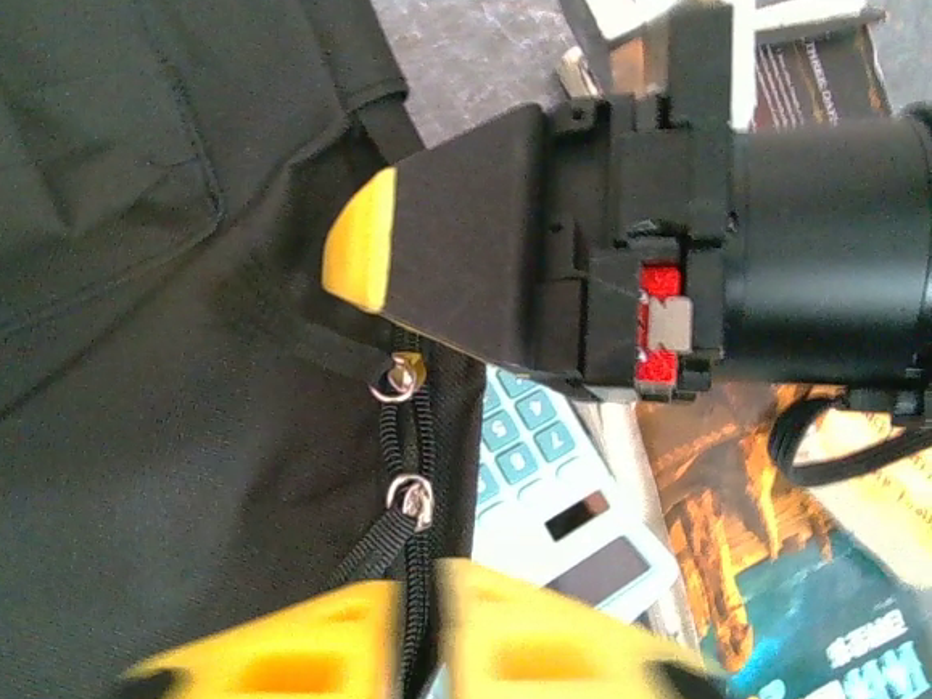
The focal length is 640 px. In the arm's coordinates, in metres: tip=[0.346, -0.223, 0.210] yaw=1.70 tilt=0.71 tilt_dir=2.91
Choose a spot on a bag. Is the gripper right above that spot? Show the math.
Bag: at (153, 451)
Going straight down, the gripper lands at: (351, 559)
Error right in the image ~ -0.049 m
Error up in the image ~ 0.027 m
Image right, in the arm's axes = (cos(yaw), sin(yaw)) = (cos(1.70), sin(1.70)) = (-0.129, 0.992)
Image up, in the arm's axes = (-sin(yaw), cos(yaw)) = (-0.992, -0.129)
Move = error right * image right + error up * image up = -0.049 * (-0.129, 0.992) + 0.027 * (-0.992, -0.129) = (-0.020, -0.052) m
Goal = tip + move = (0.346, -0.223) + (-0.020, -0.052) = (0.326, -0.275) m
Distance to move = sqrt((-0.020)**2 + (-0.052)**2) = 0.056 m
Lined up (within 0.02 m)? 0.056 >= 0.02, so no
